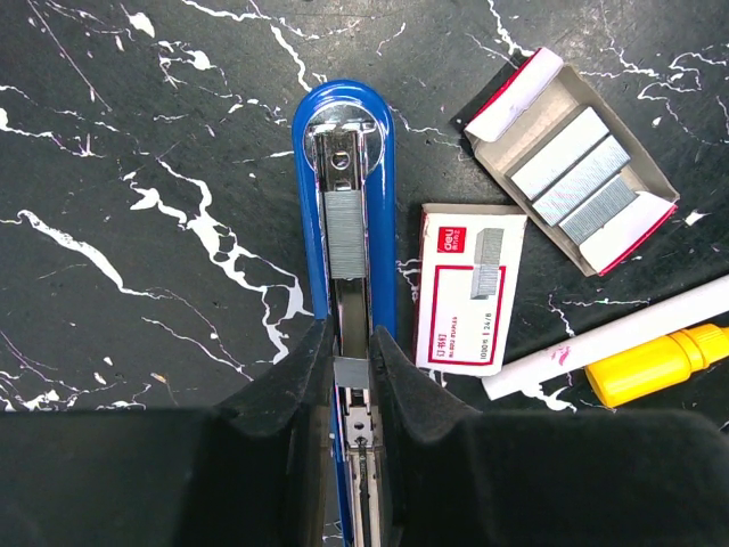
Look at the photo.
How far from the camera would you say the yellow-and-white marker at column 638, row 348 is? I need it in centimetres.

18.7cm

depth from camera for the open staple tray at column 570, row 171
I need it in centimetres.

16.0cm

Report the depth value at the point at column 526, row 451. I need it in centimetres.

3.2cm

